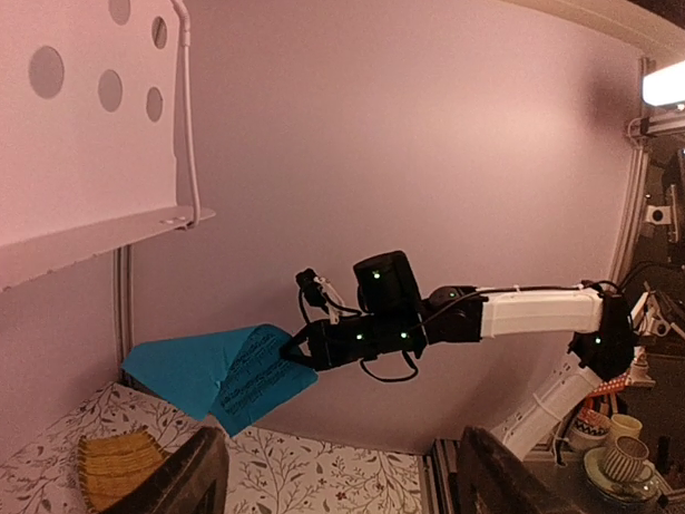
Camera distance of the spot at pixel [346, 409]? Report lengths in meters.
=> 0.759m
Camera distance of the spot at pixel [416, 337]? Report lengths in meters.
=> 0.461m
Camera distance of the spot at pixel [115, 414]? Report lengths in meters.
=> 0.632m
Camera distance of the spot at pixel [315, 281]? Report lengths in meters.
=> 0.537m
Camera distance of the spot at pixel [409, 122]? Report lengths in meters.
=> 0.643m
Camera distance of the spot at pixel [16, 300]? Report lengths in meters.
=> 0.450m
